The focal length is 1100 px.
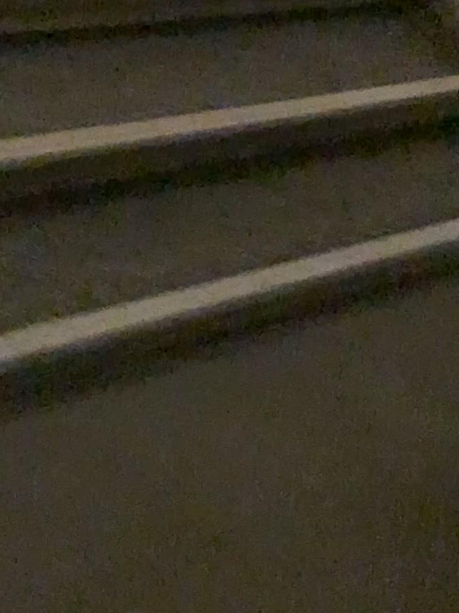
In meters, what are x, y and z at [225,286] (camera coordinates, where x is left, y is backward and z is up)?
(0.01, -2.08, 0.04)

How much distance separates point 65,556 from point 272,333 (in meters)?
0.69

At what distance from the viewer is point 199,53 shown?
2379 millimetres

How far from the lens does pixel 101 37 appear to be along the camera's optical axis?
2.28 meters

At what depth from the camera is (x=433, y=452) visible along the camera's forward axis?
2.17 metres

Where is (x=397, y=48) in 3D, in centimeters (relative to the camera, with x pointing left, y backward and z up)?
(-41, -269, 63)

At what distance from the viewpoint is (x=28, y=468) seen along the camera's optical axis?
5.97 ft

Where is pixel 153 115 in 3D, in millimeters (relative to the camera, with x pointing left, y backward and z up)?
(150, -2143, 375)

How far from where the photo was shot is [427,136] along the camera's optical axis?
267 centimetres

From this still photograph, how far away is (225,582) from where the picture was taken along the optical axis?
1.80 m

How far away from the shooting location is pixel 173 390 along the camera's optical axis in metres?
2.04

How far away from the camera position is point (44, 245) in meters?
2.00

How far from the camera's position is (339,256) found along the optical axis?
88.9 inches
